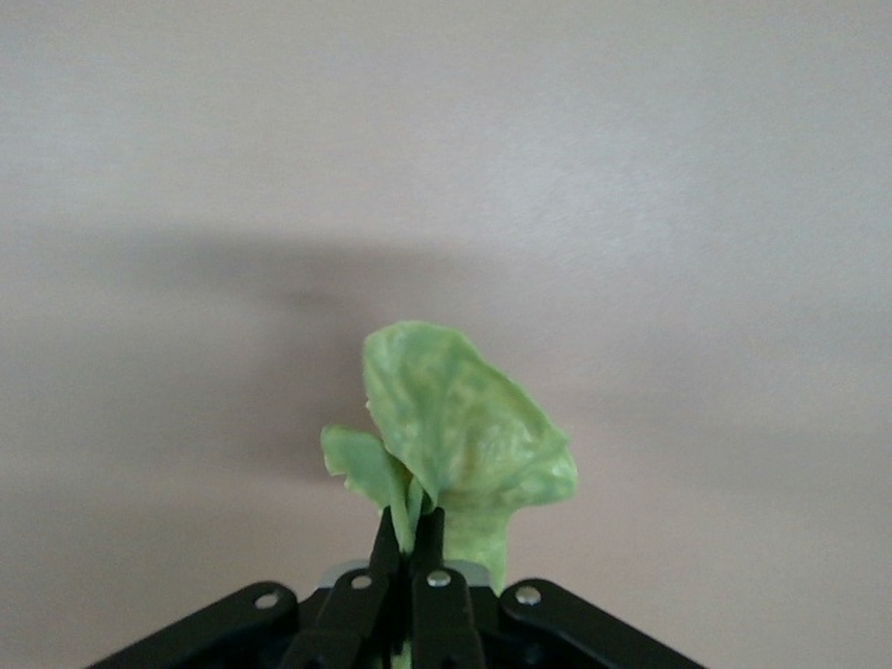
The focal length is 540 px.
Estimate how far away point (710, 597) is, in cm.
33.8
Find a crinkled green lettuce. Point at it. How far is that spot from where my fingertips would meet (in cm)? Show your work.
Where the fingertips would meet: at (413, 533), depth ≈ 16.4 cm
Crinkled green lettuce: at (460, 434), depth ≈ 15.0 cm
Forward = object depth - fingertip depth = 15.0 - 16.4 = -1.4 cm
Right of the fingertips ≈ 1.4 cm
Down from the fingertips ≈ -3.3 cm
Straight-line distance = sqrt(forward^2 + right^2 + down^2) = sqrt((-1.4)^2 + 1.4^2 + (-3.3)^2) = 3.8 cm
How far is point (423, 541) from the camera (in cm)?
13.8
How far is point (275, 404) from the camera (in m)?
0.318
